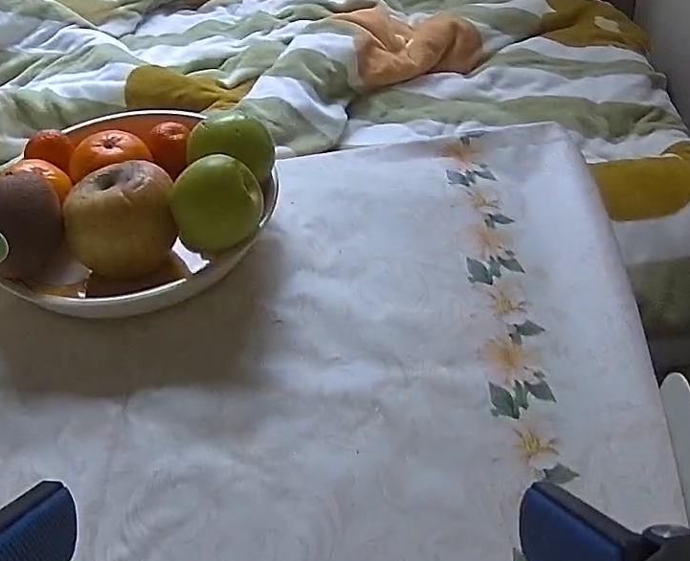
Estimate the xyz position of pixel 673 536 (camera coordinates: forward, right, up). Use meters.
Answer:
(0.088, 0.047, -0.035)

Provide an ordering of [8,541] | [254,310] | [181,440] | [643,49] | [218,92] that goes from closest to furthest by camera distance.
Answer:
1. [8,541]
2. [181,440]
3. [254,310]
4. [218,92]
5. [643,49]

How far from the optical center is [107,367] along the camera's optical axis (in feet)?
1.224

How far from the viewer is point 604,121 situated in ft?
2.905

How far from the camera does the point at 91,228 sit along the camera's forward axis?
0.374 m

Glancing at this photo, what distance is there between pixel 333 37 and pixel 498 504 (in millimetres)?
758

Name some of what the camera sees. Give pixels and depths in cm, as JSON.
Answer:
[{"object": "kiwi", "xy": [18, 222], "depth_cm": 36.0}]

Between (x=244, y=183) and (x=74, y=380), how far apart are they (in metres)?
0.142

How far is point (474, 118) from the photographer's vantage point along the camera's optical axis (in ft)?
2.963

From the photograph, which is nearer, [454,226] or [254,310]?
[254,310]

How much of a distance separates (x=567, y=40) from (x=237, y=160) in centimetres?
83.0

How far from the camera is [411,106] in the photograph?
0.930m

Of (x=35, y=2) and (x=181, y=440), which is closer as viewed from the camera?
(x=181, y=440)

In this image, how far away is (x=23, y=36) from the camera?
97.4 centimetres

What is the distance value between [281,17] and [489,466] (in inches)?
35.98

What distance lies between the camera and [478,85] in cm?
96.1

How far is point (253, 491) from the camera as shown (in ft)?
1.061

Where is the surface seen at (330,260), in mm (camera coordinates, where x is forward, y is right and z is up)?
(437, -9, 12)
